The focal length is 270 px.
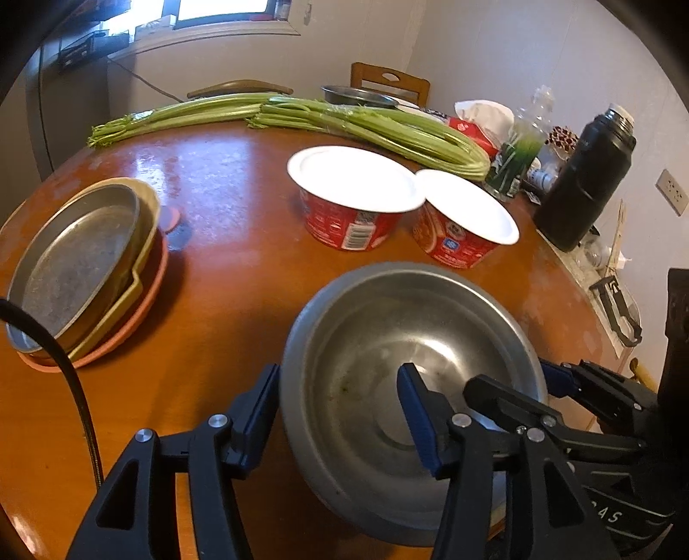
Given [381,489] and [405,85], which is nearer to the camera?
[381,489]

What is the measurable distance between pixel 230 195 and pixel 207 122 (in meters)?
0.289

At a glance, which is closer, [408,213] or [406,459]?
[406,459]

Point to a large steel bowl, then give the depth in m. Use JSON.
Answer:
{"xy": [388, 345], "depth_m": 0.153}

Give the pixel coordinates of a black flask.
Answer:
(581, 181)

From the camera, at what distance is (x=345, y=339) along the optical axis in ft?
0.453

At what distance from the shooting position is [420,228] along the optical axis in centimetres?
22.3

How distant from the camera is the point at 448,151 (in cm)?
33.5

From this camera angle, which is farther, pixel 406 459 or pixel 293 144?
pixel 293 144

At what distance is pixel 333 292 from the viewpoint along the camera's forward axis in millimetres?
126

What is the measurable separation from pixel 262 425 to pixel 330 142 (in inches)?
15.64

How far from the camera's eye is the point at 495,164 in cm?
34.8

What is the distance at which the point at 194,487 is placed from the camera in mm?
46

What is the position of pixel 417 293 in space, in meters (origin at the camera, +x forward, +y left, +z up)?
(0.150, -0.044, 0.005)

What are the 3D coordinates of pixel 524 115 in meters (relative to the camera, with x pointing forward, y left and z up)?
(0.257, -0.282, 0.288)

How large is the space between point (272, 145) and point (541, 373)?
39.0 cm

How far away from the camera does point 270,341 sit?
5.94 inches

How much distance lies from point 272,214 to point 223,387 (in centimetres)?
15.6

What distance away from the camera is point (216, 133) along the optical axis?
32.8cm
